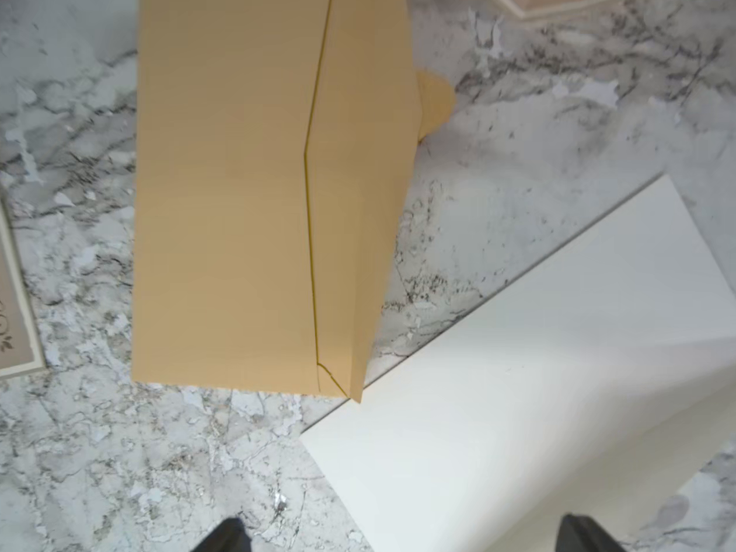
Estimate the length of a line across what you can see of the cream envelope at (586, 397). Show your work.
Real size ≈ 22.1 cm
Edge pixels: (373, 549), (733, 293)
Size in the image = √((733 − 373)² + (549 − 293)²) = 442 px
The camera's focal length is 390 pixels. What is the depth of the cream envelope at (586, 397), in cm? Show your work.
Depth = focal length × real size ÷ size in the image = 390 × 22.1 ÷ 442 = 19.5 cm
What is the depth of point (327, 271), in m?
0.194
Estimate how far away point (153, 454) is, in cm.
19.9
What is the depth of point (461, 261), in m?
0.196
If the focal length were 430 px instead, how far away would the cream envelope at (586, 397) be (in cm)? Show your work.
Depth = focal length × real size ÷ size in the image = 430 × 22.1 ÷ 442 = 21.5 cm
